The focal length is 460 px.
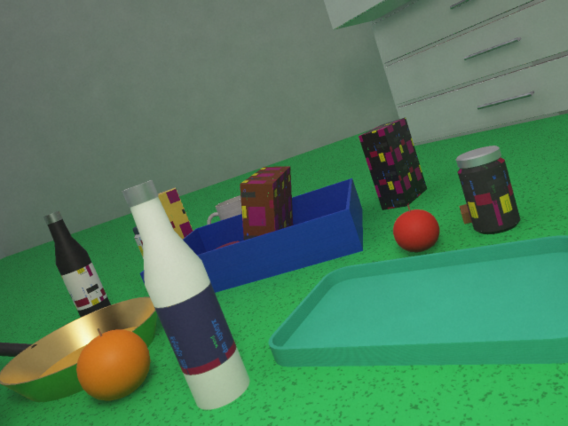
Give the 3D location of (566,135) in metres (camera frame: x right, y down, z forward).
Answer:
(0.640, -0.176, 1.040)

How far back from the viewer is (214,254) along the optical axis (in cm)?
80.4

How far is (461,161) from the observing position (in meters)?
0.626

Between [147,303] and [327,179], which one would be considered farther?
[327,179]

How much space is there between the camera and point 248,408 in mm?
433

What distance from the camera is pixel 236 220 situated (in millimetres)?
1096

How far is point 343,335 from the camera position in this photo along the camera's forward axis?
0.498 m

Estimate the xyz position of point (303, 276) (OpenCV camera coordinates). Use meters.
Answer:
(0.032, 0.103, 0.740)

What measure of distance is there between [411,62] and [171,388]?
1.403 m

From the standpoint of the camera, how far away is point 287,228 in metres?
0.771

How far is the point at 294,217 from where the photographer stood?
1071 millimetres

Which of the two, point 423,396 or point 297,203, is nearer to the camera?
point 423,396

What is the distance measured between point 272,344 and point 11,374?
0.434 metres

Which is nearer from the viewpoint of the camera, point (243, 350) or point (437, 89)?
point (243, 350)

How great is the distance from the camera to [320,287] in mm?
621

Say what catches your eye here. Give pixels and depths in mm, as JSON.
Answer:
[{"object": "box", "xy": [393, 164], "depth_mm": 916}, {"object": "tray", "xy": [450, 310], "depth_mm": 472}, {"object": "pan", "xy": [64, 350], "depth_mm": 763}]

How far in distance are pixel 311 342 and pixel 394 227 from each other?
237mm

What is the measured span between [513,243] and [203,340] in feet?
1.198
